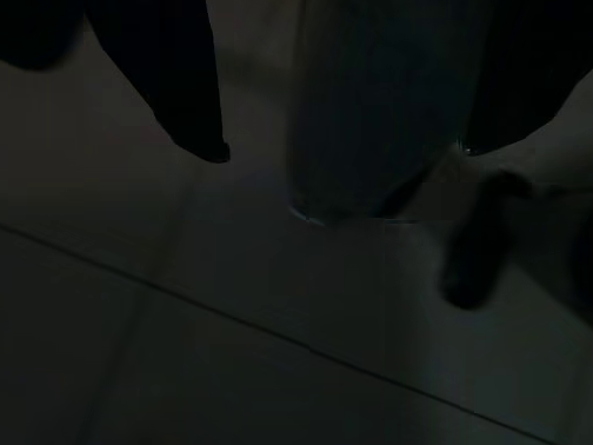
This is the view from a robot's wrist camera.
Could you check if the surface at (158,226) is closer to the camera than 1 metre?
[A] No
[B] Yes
[B] Yes
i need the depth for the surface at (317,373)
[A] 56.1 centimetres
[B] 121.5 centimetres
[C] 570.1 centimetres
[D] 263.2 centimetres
[A] 56.1 centimetres
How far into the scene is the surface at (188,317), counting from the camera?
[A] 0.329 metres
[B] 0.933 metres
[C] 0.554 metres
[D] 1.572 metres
[C] 0.554 metres
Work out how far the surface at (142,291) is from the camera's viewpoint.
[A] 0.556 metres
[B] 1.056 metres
[A] 0.556 metres
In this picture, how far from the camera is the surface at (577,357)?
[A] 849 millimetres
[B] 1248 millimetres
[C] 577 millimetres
[C] 577 millimetres
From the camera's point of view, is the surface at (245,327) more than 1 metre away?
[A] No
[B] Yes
[A] No
